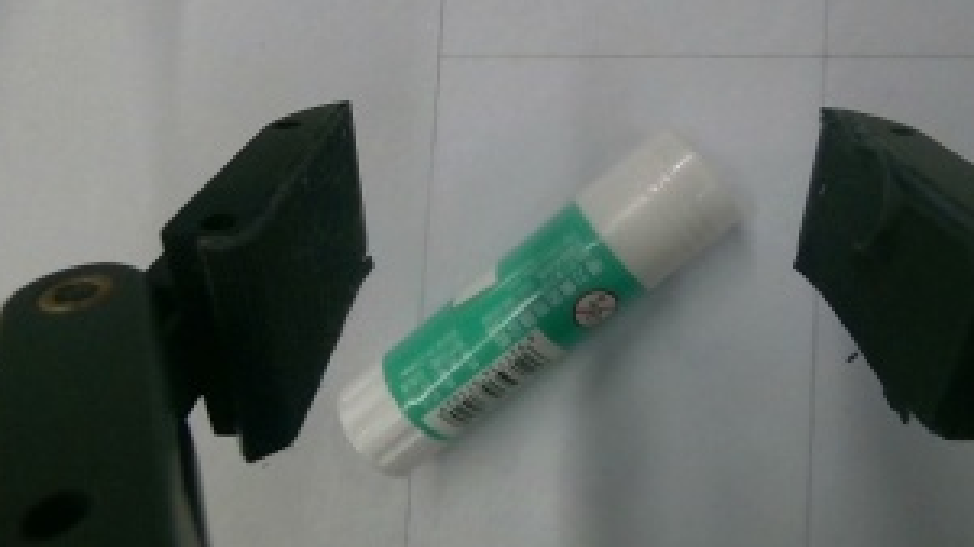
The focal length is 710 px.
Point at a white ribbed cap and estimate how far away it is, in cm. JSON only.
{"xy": [658, 205], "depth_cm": 14.5}
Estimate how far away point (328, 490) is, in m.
0.18
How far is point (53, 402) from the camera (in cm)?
6.1
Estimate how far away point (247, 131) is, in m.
0.19
